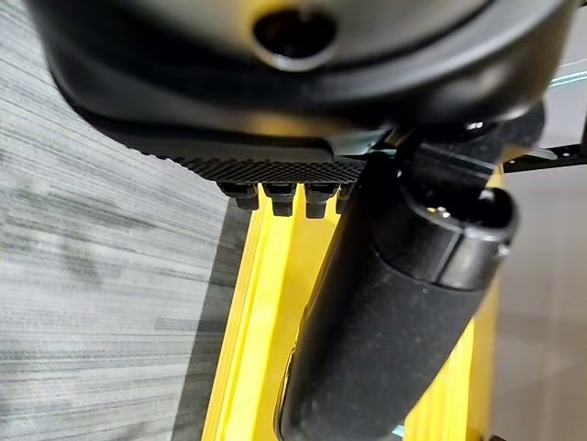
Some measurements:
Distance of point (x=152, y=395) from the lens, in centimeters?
Approximately 61.6 centimeters.
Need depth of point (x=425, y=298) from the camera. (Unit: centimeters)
6.2 centimeters or so.
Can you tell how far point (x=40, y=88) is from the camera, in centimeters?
Point (x=40, y=88) sits about 47.9 centimeters away.
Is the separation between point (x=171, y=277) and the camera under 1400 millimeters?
yes
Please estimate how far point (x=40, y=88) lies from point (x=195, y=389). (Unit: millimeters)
~702 millimeters
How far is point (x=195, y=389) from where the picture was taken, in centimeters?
Estimated at 69.3 centimeters.
